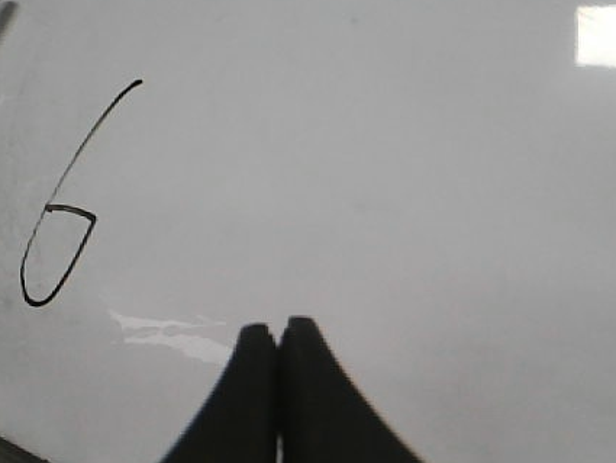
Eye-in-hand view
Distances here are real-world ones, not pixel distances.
Q: What distance is there between the spot at pixel (x=532, y=277) and the spot at pixel (x=68, y=177)? Round it.
A: My estimate is 22cm.
Q: Measure how much further back the spot at pixel (x=68, y=177) is relative to the spot at pixel (x=460, y=73). Round it.
A: 8cm behind.
Q: Quick one: depth of the spot at pixel (x=397, y=428)? Round it.
A: The depth is 24cm.
Q: Which sits further from the lens, the spot at pixel (x=532, y=277) or the spot at pixel (x=38, y=273)?
A: The spot at pixel (x=38, y=273) is the more distant one.
